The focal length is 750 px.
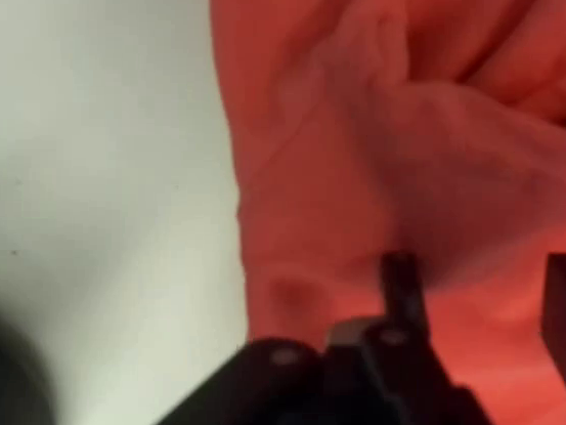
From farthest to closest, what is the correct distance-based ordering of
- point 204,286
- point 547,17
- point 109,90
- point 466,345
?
1. point 204,286
2. point 109,90
3. point 466,345
4. point 547,17

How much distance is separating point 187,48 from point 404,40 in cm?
9.1

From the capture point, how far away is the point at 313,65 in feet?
0.51

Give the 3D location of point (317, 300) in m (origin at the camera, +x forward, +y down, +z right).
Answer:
(0.172, 0.020, 0.008)

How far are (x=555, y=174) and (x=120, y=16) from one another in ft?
0.45

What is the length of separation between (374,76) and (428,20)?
0.090 ft

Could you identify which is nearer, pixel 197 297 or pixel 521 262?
pixel 521 262

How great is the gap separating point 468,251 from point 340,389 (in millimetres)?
55

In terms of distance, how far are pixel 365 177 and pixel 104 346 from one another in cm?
15.6

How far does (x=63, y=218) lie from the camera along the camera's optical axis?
257 mm

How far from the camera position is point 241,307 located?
10.61 inches

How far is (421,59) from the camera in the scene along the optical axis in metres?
0.17

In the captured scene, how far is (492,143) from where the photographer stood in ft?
0.49

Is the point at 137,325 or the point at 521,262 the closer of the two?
the point at 521,262

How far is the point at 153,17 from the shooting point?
8.86 inches

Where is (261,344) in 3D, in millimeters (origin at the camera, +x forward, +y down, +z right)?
(122, 21, -3)

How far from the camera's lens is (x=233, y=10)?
0.17 meters

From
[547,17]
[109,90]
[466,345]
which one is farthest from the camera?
[109,90]

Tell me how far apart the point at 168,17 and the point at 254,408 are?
5.83 inches

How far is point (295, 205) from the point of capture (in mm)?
165

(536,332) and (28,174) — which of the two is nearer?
(536,332)

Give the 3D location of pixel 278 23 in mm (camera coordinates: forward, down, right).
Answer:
(163, -41, -1)

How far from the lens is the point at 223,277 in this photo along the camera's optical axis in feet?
0.86
